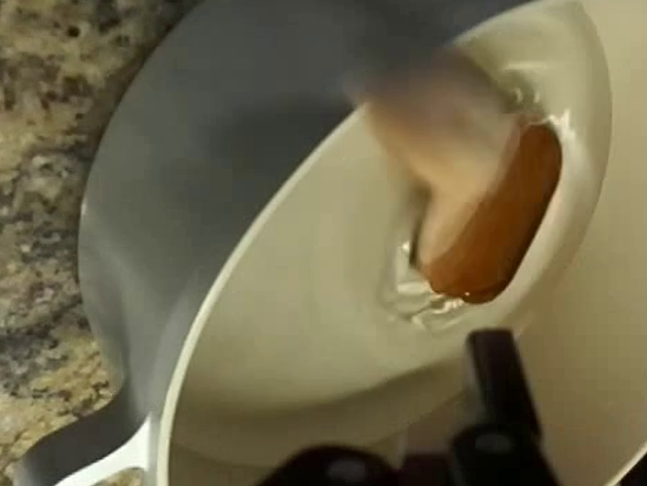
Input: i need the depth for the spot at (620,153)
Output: 41.3 centimeters
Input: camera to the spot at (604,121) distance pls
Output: 41.0 centimeters
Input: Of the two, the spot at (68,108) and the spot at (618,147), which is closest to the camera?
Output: the spot at (68,108)
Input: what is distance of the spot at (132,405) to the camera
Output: 26.9 centimeters
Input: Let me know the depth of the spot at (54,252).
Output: 34.8 centimeters
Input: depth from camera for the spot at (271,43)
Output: 27.8 centimeters
